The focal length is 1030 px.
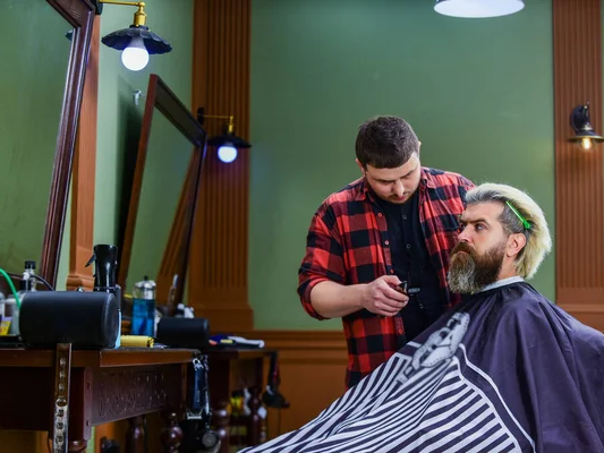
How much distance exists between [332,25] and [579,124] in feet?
5.29

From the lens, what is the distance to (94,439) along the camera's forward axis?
12.8 ft

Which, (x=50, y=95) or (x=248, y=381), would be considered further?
(x=248, y=381)

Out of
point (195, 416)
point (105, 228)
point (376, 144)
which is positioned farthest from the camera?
point (105, 228)

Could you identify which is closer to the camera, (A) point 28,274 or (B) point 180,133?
(A) point 28,274

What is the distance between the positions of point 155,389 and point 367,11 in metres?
3.91

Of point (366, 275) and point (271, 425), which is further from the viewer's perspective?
point (271, 425)

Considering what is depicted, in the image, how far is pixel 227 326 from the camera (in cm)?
610

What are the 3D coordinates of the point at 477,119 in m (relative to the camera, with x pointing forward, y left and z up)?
(6.31, -1.07, 0.65)

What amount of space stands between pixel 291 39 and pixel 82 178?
2917 mm

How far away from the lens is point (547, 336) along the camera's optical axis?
2.65m

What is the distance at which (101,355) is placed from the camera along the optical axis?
223 centimetres

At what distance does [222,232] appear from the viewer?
620 cm

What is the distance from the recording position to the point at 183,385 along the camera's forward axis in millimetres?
3384

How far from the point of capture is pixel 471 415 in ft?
8.12

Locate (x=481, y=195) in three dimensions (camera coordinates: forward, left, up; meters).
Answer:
(2.90, -0.50, 0.09)

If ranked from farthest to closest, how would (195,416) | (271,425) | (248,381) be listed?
(271,425)
(248,381)
(195,416)

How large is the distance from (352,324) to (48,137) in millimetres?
1142

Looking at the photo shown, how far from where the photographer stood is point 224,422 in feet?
13.8

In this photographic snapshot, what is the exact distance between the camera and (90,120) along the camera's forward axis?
377 centimetres

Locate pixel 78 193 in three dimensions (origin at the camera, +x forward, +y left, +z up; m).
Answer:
(3.67, 0.79, 0.12)

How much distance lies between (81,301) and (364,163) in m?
0.99

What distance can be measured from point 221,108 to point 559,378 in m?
3.99
